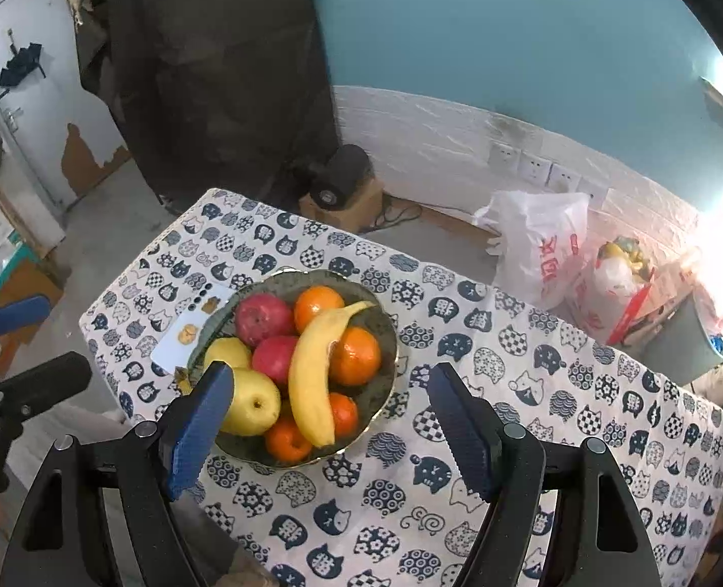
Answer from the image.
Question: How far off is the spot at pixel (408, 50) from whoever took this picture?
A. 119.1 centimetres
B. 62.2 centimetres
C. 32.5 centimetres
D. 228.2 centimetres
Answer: B

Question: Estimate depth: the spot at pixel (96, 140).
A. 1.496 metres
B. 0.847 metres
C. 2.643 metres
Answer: A

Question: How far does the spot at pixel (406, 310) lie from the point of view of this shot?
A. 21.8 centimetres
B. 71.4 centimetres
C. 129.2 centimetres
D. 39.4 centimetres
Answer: D

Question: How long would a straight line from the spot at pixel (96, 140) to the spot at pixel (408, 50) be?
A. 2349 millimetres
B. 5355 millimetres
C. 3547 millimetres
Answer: A

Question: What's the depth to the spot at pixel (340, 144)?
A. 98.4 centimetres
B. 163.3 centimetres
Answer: A

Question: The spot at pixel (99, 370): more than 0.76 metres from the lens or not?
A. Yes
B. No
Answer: B

